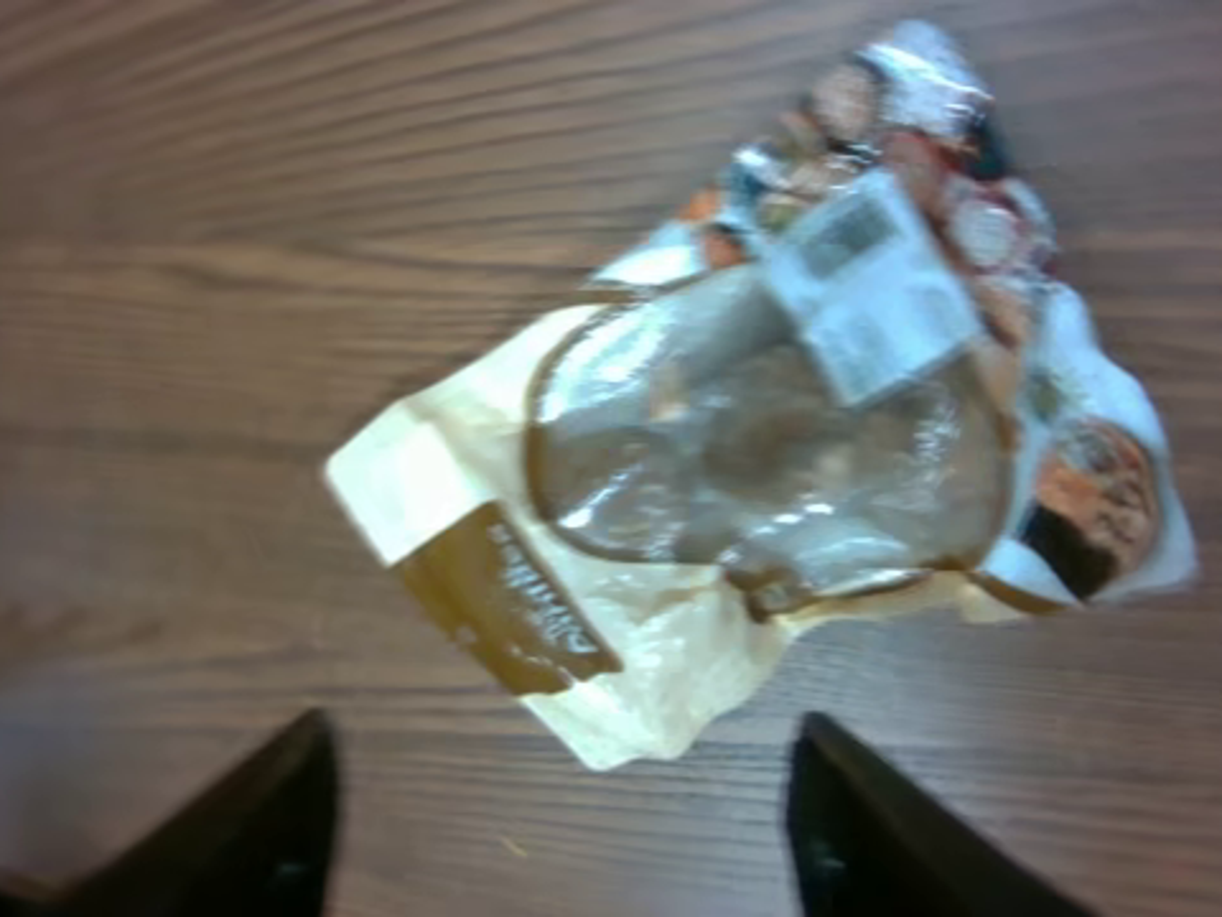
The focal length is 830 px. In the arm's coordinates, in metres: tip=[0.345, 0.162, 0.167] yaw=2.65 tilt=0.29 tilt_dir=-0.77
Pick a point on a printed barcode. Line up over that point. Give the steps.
Printed barcode: pixel (859, 227)
Going straight down, the gripper lands at: (717, 397)
Error right in the image ≈ 0.033 m
Error up in the image ≈ 0.048 m
Image right, in the arm's axes = (cos(yaw), sin(yaw)) = (cos(2.65), sin(2.65)) = (-0.882, 0.472)
Image up, in the arm's axes = (-sin(yaw), cos(yaw)) = (-0.472, -0.882)
Move = error right · image right + error up · image up = 0.033 · (-0.882, 0.472) + 0.048 · (-0.472, -0.882) = (-0.052, -0.027) m
Goal = tip + move = (0.345, 0.162) + (-0.052, -0.027) = (0.293, 0.135) m
Distance to move = √((-0.052)² + (-0.027)²) = 0.059 m
Lined up to begin with (within 0.02 m)? 0.059 ≥ 0.02, so no
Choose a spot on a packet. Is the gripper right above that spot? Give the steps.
Packet: pixel (836, 347)
Going straight down, the gripper lands at: (717, 397)
Error right in the image ≈ 0.030 m
Error up in the image ≈ 0.018 m
Image right, in the arm's axes = (cos(yaw), sin(yaw)) = (cos(2.65), sin(2.65)) = (-0.882, 0.472)
Image up, in the arm's axes = (-sin(yaw), cos(yaw)) = (-0.472, -0.882)
Move = error right · image right + error up · image up = 0.030 · (-0.882, 0.472) + 0.018 · (-0.472, -0.882) = (-0.035, -0.002) m
Goal = tip + move = (0.345, 0.162) + (-0.035, -0.002) = (0.310, 0.160) m
Distance to move = √((-0.035)² + (-0.002)²) = 0.035 m
Lined up (within 0.02 m)? 0.035 ≥ 0.02, so no
